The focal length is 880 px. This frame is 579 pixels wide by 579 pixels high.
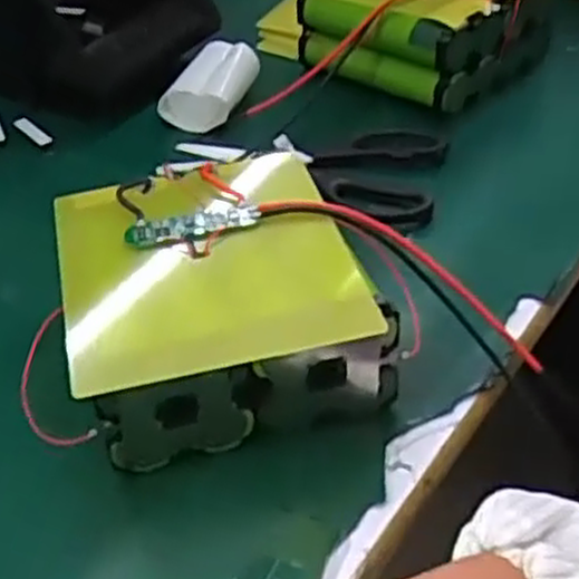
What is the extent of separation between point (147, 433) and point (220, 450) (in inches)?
1.44

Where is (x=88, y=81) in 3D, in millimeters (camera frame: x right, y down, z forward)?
(-153, -158, 650)

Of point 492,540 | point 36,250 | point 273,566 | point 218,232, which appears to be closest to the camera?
point 492,540

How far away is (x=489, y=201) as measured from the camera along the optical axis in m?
0.581

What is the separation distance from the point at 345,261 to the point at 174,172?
0.708 ft

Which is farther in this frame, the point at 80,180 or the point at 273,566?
the point at 80,180

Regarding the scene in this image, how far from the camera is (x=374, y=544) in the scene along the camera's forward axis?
15.05 inches

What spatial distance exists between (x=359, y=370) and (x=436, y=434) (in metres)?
0.047

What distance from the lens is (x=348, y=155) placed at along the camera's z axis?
0.591 metres

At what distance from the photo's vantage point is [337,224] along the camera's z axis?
0.433 metres

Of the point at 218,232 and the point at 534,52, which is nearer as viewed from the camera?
the point at 218,232

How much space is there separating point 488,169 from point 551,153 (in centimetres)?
5.5

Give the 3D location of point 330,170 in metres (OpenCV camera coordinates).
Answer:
(0.027, -0.080, 0.585)

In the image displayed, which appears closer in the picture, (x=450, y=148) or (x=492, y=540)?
(x=492, y=540)

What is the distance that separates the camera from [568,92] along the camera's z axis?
2.204 feet

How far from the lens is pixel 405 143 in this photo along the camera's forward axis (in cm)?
59.5

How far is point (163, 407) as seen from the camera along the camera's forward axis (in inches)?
15.42

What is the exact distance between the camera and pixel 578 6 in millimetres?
753

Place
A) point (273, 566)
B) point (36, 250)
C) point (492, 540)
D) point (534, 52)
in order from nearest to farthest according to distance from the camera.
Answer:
point (492, 540) → point (273, 566) → point (36, 250) → point (534, 52)

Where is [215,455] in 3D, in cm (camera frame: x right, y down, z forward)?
(-3.5, 7.6, 41.5)

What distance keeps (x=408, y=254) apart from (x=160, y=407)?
14.3cm

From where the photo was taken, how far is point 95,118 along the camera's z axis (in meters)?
0.668

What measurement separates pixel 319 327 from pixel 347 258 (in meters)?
0.051
